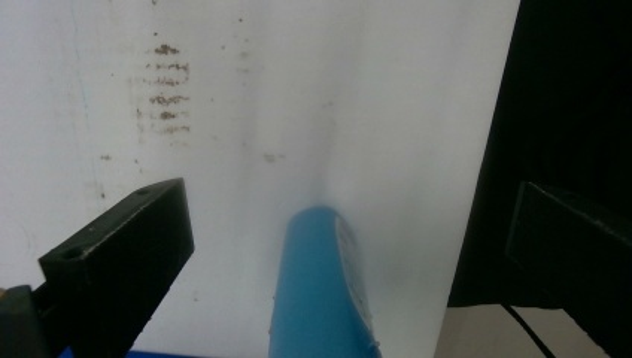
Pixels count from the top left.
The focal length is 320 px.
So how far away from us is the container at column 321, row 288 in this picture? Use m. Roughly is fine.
I'd say 0.16 metres.
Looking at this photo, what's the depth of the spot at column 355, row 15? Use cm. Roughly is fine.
Its depth is about 22 centimetres.
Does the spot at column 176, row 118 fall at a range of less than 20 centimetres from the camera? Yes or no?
no
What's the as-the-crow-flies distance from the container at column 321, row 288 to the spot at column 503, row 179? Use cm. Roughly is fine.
It comes to 28 centimetres.
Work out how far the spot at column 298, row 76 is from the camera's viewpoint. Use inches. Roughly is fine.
9 inches or so.
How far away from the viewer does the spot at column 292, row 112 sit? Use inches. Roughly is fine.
9 inches.
